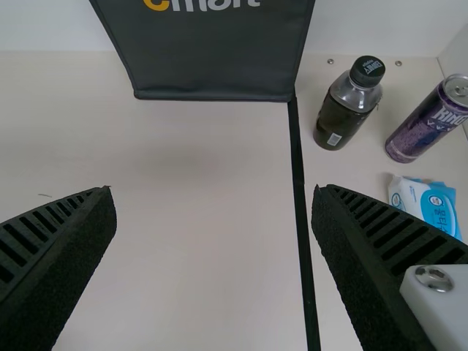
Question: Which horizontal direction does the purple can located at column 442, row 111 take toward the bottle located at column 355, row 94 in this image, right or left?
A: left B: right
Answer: A

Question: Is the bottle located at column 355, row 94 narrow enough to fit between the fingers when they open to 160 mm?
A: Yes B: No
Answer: A

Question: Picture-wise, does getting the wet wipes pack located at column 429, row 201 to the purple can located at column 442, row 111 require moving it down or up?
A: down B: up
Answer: B

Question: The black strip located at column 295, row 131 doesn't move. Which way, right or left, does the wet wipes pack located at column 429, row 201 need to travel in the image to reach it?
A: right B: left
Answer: B

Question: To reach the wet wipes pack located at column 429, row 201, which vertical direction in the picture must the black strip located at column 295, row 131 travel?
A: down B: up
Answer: A

